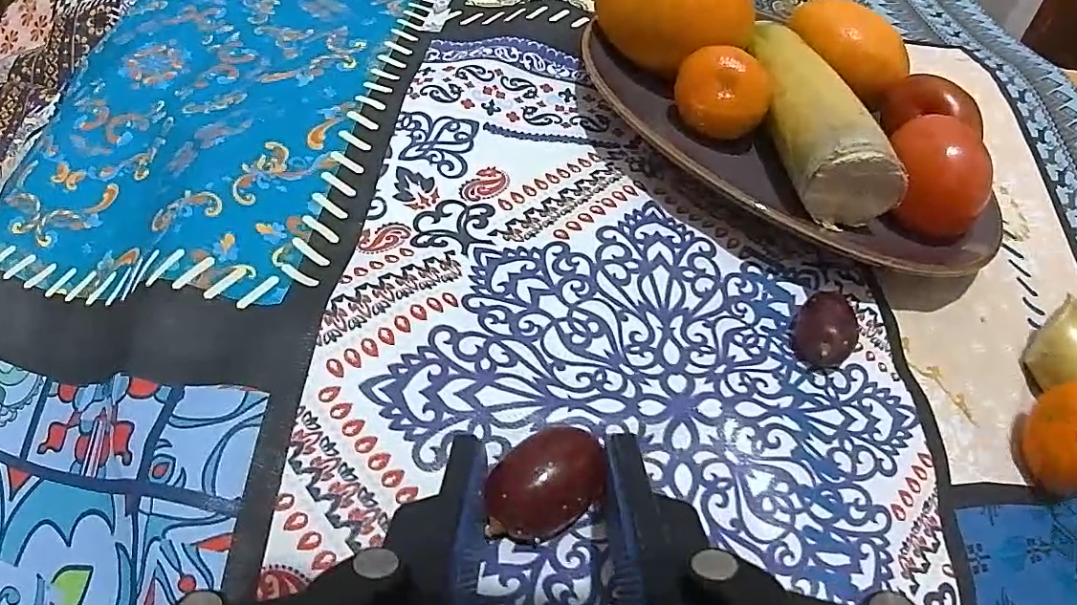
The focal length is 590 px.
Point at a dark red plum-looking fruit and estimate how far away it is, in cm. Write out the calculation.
Location: (545, 484)
Opposite edges: (515, 446), (572, 525)
Size in the image = √((572 − 515)² + (525 − 446)²) = 97 px
Actual size ≈ 1.9 cm
Depth = focal length × actual size / size in the image = 590 × 1.9 / 97 = 11.6 cm
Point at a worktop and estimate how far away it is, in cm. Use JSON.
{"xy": [185, 138], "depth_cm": 18.2}
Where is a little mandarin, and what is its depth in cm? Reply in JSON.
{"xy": [722, 92], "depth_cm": 18.7}
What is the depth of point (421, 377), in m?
0.133
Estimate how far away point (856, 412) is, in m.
0.144
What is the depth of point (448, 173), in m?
0.190
